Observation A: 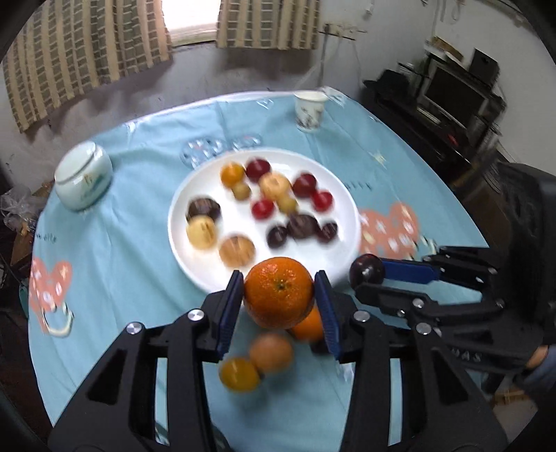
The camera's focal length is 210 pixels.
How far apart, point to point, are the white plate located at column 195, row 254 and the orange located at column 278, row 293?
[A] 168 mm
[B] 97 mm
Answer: [A] 168 mm
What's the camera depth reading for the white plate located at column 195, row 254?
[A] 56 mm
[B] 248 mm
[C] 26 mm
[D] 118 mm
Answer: [B] 248 mm
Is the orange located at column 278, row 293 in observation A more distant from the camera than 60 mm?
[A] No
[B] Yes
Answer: [B] Yes
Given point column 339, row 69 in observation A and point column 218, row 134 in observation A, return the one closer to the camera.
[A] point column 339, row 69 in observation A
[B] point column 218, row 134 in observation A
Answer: [B] point column 218, row 134 in observation A
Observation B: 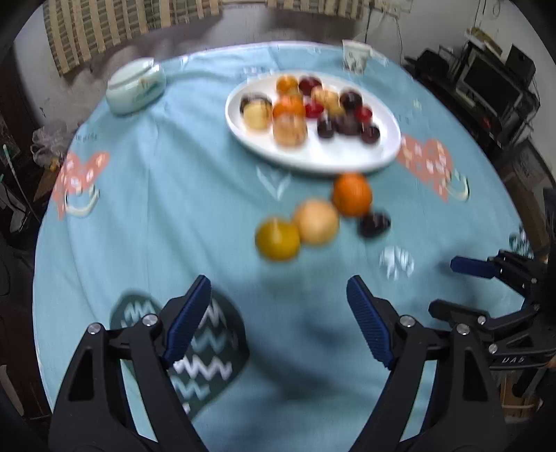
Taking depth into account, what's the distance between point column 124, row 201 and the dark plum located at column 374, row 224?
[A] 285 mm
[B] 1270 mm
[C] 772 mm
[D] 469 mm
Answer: [A] 285 mm
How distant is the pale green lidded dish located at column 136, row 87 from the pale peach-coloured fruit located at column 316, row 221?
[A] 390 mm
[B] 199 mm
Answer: [A] 390 mm
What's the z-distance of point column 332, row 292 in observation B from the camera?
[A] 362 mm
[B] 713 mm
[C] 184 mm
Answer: [C] 184 mm
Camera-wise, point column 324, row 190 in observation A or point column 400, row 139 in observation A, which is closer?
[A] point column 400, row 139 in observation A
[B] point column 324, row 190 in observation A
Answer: [B] point column 324, row 190 in observation A
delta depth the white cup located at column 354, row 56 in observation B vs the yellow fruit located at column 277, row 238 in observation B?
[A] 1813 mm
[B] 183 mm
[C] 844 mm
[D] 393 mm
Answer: [B] 183 mm
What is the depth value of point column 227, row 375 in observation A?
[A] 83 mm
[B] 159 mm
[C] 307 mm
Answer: [B] 159 mm
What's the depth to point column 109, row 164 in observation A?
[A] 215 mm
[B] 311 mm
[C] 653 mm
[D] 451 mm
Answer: [B] 311 mm
